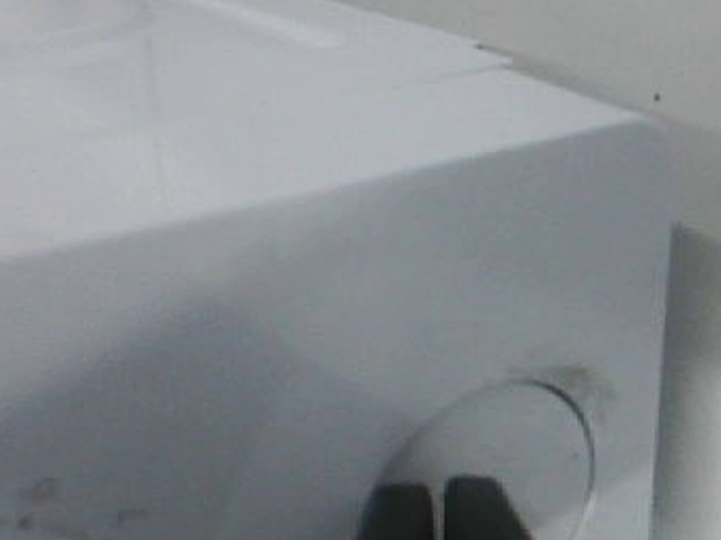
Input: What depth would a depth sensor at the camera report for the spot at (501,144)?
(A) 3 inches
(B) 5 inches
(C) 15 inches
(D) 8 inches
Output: (B) 5 inches
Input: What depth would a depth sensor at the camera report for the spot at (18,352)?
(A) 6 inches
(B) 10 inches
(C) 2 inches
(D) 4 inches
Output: (D) 4 inches
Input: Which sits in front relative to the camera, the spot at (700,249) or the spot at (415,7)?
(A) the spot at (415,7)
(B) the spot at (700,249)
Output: (B) the spot at (700,249)
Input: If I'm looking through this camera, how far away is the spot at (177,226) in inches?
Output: 4 inches
